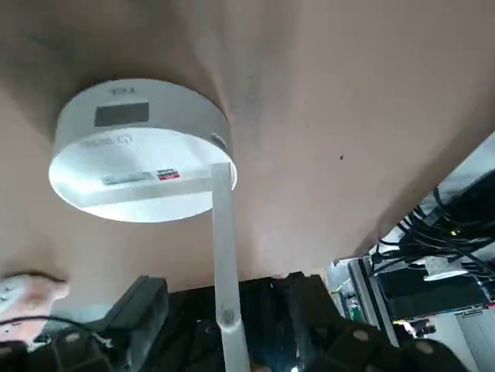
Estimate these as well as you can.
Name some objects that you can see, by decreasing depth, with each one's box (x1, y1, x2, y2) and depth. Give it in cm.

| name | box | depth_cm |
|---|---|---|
| pink plush toy | [0, 274, 69, 345] | 38.2 |
| white round container | [49, 79, 237, 222] | 16.8 |

